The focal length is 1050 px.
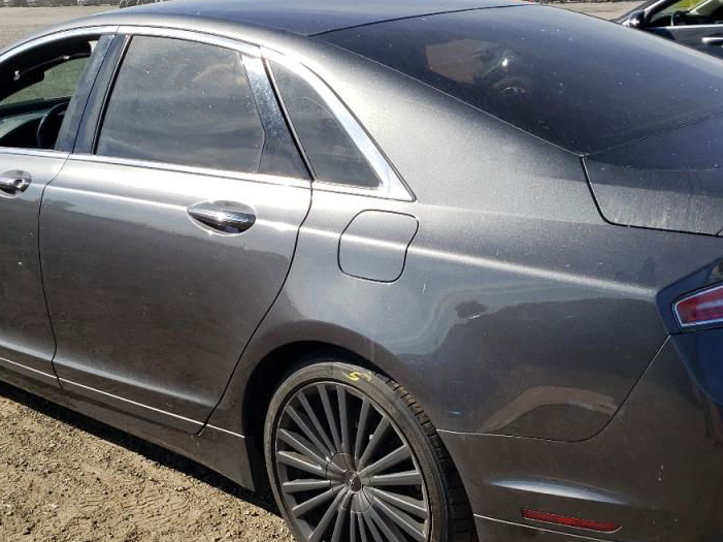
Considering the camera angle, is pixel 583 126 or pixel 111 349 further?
pixel 111 349

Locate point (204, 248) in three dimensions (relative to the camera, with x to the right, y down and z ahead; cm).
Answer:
(-47, -7, 318)

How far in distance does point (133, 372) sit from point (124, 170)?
26.6 inches

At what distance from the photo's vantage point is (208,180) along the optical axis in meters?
3.28

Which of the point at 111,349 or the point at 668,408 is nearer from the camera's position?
the point at 668,408

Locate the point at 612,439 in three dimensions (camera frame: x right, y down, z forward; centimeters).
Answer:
(57, 38, 234)

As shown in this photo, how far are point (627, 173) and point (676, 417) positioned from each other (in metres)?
0.61

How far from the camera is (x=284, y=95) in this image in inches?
124

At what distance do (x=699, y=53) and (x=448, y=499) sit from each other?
192cm

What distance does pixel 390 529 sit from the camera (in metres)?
2.88

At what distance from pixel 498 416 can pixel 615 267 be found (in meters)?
0.46

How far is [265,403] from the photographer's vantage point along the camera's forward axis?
3206mm

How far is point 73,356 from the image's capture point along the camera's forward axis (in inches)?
149

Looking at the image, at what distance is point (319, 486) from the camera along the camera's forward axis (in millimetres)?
3062

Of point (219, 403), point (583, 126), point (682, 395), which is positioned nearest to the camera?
point (682, 395)

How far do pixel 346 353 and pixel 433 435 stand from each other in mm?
357

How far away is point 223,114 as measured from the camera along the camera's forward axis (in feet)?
10.9

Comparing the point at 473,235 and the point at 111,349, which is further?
the point at 111,349

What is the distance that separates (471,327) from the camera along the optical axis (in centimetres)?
252

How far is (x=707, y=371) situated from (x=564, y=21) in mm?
1837

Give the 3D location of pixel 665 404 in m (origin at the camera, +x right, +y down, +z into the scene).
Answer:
(0.66, 0.29, 2.25)

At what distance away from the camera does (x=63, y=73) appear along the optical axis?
4.40 m

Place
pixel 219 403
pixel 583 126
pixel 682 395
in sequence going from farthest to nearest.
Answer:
1. pixel 219 403
2. pixel 583 126
3. pixel 682 395
